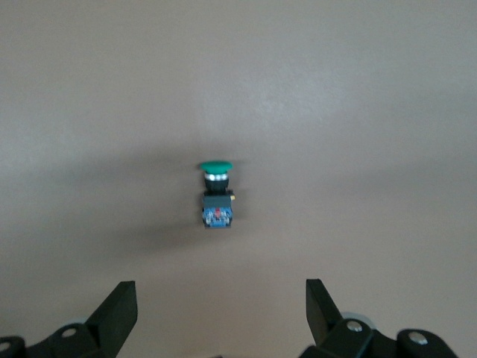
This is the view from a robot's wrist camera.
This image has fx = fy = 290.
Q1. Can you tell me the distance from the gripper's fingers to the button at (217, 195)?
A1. around 0.194 metres

